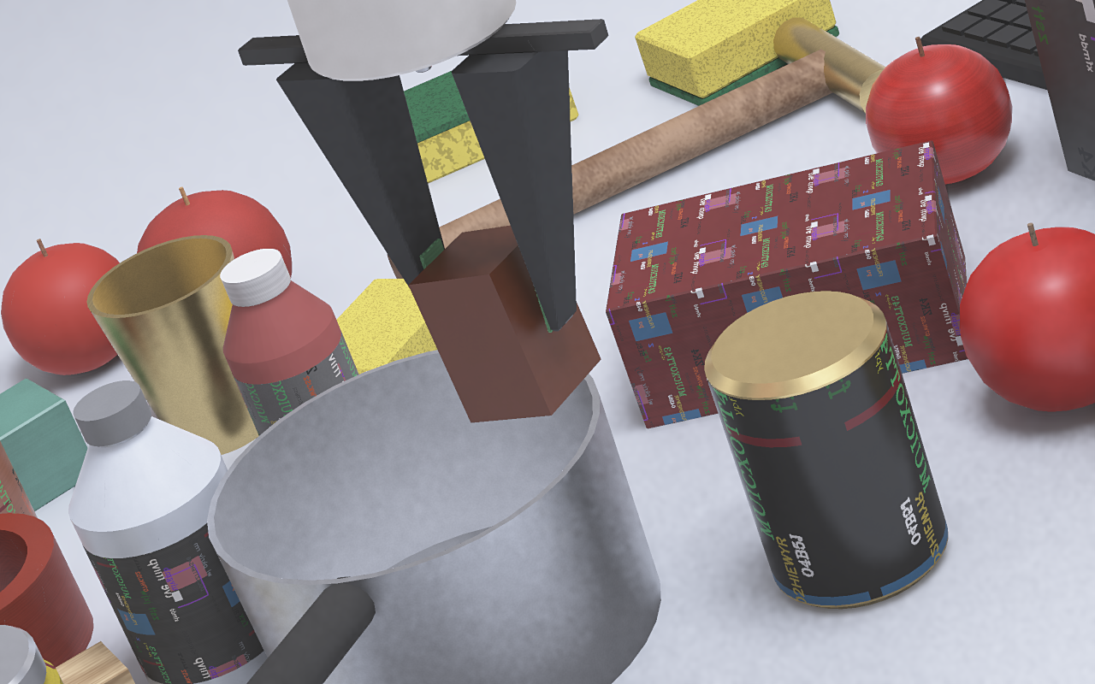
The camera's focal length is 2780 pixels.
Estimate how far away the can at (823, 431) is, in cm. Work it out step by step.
Actual size ≈ 12.7 cm
Opposite edges: (779, 299), (880, 601)
Size in the image = √((880 − 779)² + (601 − 299)²) = 318 px
Distance = focal length × actual size / size in the image = 2780 × 12.7 / 318 = 111.0 cm
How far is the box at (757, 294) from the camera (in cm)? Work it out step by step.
Actual size ≈ 17.1 cm
Opposite edges: (611, 329), (962, 246)
Size in the image = √((962 − 611)² + (329 − 246)²) = 361 px
Distance = focal length × actual size / size in the image = 2780 × 17.1 / 361 = 131.7 cm
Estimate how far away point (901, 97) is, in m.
1.37
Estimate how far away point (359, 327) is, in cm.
140.7
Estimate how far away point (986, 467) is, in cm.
117.4
